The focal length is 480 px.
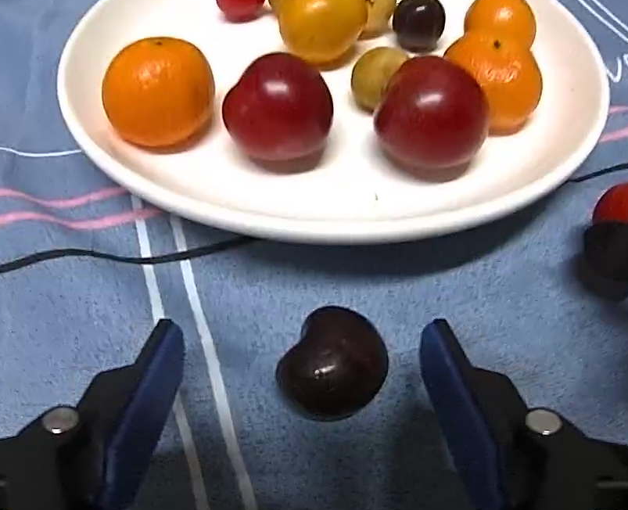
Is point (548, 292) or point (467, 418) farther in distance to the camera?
point (548, 292)

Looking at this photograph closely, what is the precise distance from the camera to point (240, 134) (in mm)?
161

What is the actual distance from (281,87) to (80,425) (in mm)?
121

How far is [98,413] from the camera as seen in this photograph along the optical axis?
80 millimetres

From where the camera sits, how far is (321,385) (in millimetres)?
122

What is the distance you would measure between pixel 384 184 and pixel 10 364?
0.15 meters

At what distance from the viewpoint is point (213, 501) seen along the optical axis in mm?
119

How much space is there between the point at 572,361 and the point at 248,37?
0.700 ft

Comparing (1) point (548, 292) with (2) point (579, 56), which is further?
(2) point (579, 56)

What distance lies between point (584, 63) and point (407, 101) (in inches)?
4.27

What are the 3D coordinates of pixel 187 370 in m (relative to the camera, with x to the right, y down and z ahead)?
(-0.037, 0.035, 0.138)

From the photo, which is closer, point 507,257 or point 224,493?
point 224,493

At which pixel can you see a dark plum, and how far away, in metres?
(332, 360), 0.123 metres

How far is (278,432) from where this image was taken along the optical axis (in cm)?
13.0

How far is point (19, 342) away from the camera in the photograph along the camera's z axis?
14.1 centimetres

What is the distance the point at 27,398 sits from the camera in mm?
131

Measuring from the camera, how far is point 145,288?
0.501ft

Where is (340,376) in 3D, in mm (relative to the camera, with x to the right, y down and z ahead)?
(7, 32, 123)
